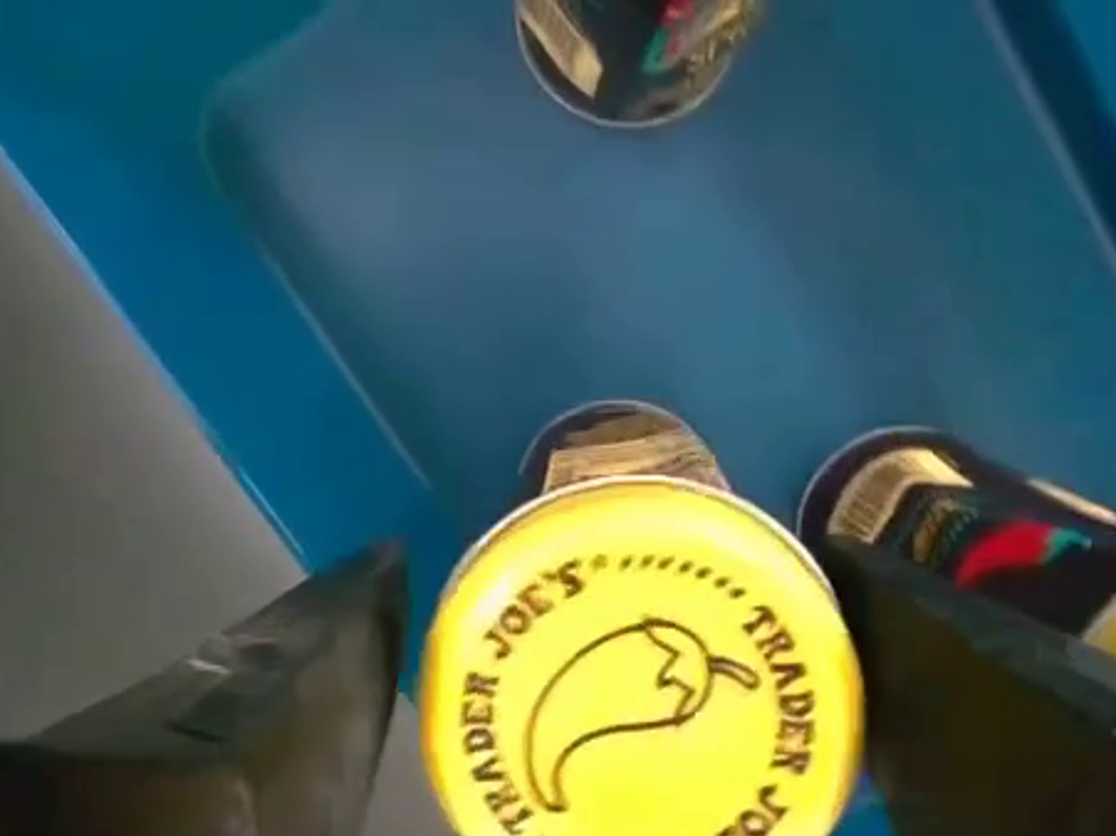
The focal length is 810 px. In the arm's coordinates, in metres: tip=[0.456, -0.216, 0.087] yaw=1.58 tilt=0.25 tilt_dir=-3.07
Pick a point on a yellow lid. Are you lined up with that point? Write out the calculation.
Yellow lid: pixel (642, 696)
Going straight down, the gripper lands at: (632, 580)
Offset right in the picture ~ -0.001 m
Offset up in the picture ~ -0.005 m
Picture right, in the arm's axes = (cos(yaw), sin(yaw)) = (cos(1.58), sin(1.58)) = (-0.009, 1.000)
Picture up, in the arm's axes = (-sin(yaw), cos(yaw)) = (-1.000, -0.009)
Move = offset right * picture right + offset up * picture up = -0.001 * (-0.009, 1.000) + (-0.005) * (-1.000, -0.009) = (0.005, -0.001) m
Target = tip + move = (0.456, -0.216) + (0.005, -0.001) = (0.461, -0.217) m
Length of the move = sqrt(0.005**2 + (-0.001)**2) = 0.005 m
Lined up (within 0.02 m)? 0.005 < 0.02, so yes
